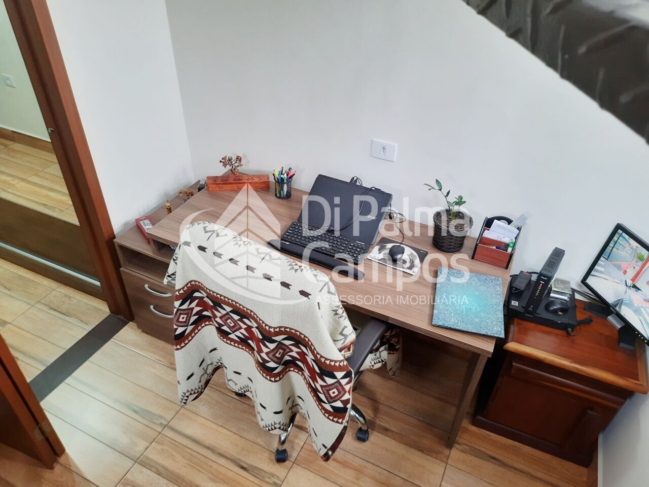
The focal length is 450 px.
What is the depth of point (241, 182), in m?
2.302
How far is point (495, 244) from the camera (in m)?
1.853
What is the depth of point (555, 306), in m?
1.892
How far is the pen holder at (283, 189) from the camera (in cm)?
230.1
